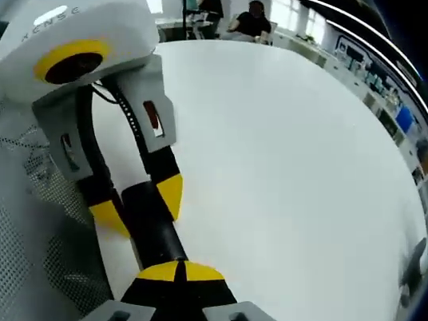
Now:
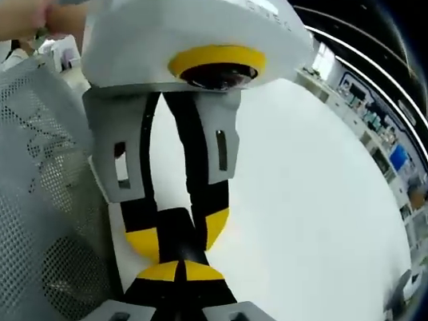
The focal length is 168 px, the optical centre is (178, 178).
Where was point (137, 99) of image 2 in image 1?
[69, 97]
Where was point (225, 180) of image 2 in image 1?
[166, 147]
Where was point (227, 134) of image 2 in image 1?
[156, 103]
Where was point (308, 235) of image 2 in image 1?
[300, 199]
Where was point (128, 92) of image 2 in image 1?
[58, 95]
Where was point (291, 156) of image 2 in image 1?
[276, 118]
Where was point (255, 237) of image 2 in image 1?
[232, 205]
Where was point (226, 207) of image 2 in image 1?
[177, 172]
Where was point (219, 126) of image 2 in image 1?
[145, 98]
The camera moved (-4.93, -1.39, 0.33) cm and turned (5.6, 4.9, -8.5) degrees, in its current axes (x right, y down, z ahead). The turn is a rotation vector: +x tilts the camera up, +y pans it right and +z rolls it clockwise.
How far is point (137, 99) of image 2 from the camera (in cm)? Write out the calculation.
Same point in image 1: (69, 97)
Lens distortion: too large to triangulate
Depth by eye ≈ 7.7 cm
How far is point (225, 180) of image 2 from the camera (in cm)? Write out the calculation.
Same point in image 1: (166, 147)
Lens distortion: small
With the camera's turn undone = (166, 147) rotated by (-5.6, -4.9, 8.5) degrees = (155, 161)
Parallax in x = 155 − 225 = -70 px
Pixels from centre = 155 − 178 = -23 px
Depth = (focal length × move right − pixels from centre × move ahead) / parallax = (168 × (-4.93) − (-23) × 0.33) / (-70) = (-828.24 − (-7.59)) / (-70) = -820.65 / (-70) = 11.7 cm
